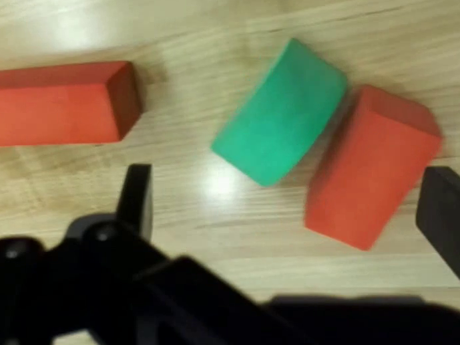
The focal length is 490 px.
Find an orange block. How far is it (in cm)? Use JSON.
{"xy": [385, 146], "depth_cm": 23.1}
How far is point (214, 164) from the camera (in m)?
0.306
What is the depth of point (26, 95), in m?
0.273
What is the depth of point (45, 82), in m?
0.276
